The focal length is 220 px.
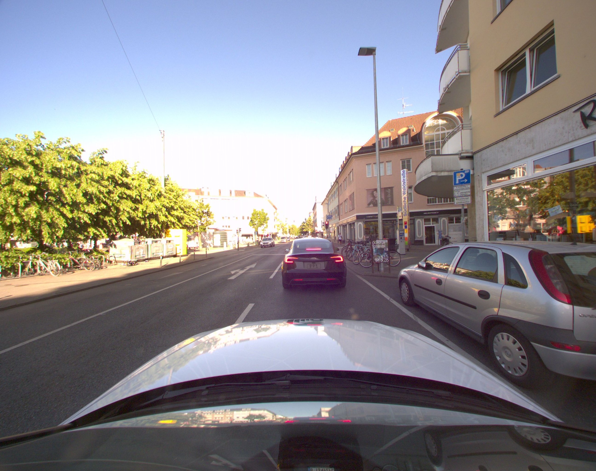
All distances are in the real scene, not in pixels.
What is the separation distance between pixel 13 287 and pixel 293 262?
35.1 ft

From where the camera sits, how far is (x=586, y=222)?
5.38 metres

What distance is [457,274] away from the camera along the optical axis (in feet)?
10.4

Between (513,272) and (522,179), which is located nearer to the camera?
(513,272)

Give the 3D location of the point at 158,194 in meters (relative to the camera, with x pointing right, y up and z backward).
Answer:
(-11.79, 3.22, -18.33)

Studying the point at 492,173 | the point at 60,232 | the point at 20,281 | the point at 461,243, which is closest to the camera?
the point at 461,243

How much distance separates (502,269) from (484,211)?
24.2ft

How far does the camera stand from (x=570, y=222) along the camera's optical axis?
5.66 m

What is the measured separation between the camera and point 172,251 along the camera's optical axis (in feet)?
60.0

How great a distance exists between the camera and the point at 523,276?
226 cm

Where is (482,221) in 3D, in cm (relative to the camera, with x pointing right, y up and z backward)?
(669, 46, -826)

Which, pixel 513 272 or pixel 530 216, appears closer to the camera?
pixel 513 272

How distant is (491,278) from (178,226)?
73.5ft

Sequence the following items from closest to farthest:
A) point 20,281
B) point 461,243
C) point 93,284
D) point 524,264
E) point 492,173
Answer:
point 524,264, point 461,243, point 492,173, point 93,284, point 20,281

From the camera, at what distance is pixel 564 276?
92.2 inches

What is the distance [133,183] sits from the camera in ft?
49.4

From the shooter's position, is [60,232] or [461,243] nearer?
[461,243]

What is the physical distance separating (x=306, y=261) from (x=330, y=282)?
2.75 feet

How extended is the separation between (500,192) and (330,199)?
43.4 metres

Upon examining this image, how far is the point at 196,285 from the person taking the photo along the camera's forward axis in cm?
733

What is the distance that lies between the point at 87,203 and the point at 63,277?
13.6 feet

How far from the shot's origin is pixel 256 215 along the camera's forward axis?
43.9m

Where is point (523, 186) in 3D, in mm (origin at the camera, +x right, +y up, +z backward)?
(8116, 1712, -8184)
